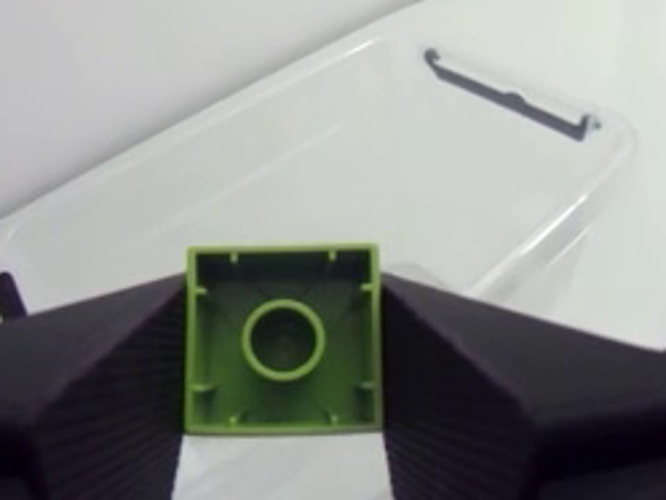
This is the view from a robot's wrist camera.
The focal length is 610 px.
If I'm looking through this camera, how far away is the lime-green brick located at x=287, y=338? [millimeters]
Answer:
102
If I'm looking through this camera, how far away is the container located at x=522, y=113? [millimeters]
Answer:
324
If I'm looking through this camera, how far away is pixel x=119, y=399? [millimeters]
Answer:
64
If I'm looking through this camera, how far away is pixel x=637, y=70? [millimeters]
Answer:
609
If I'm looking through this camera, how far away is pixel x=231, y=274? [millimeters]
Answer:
102
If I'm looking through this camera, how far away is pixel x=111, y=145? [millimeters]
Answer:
639
